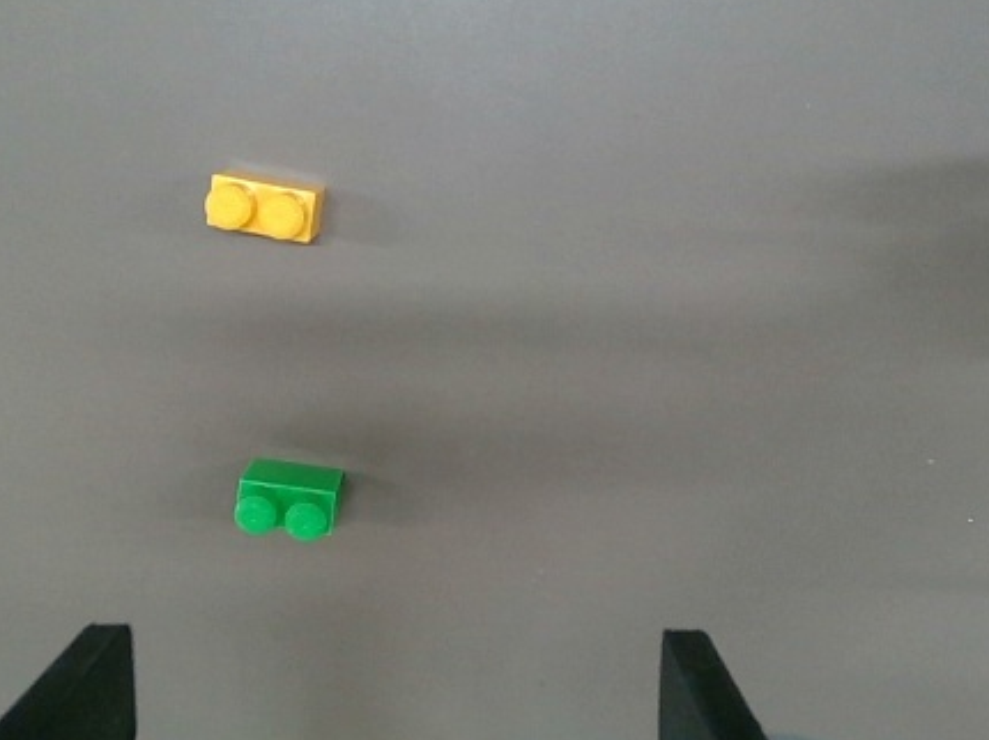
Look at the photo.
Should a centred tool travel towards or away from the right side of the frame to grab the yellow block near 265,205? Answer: Away from
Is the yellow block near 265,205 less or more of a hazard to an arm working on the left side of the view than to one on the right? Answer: More
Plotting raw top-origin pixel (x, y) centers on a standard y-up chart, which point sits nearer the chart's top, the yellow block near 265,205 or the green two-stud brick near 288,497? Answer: The green two-stud brick
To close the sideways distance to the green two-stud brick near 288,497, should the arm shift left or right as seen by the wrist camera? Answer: Left
